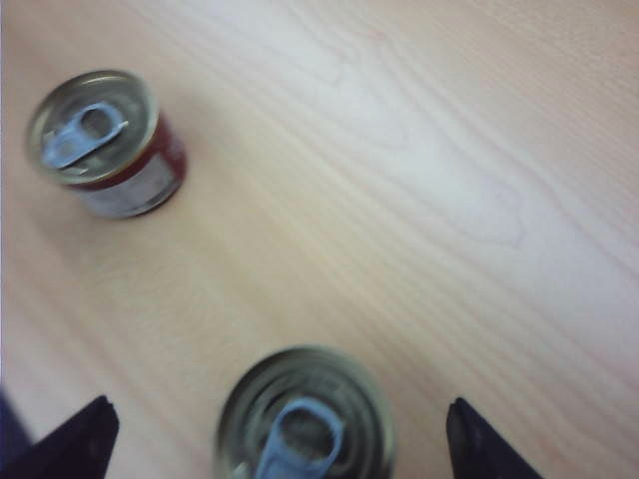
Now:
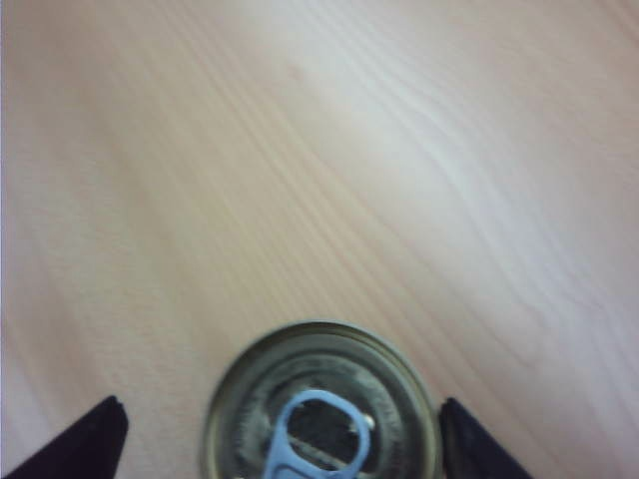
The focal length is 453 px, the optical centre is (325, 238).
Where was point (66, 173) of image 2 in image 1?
out of view
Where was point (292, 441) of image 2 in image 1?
moved
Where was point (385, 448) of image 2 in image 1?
moved
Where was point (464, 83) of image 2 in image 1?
out of view
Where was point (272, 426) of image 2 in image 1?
moved
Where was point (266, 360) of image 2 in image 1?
moved
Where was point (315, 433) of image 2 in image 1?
moved
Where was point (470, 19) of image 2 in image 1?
out of view
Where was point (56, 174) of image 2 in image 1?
out of view
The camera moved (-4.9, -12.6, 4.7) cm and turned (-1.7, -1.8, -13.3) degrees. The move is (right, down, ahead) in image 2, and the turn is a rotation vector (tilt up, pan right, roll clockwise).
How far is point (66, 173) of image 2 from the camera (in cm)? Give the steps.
In image 1: out of view, so can't triangulate
Depth ≈ 21.7 cm
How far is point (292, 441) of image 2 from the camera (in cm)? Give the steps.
In image 1: it moved, so can't triangulate
Depth ≈ 10.4 cm
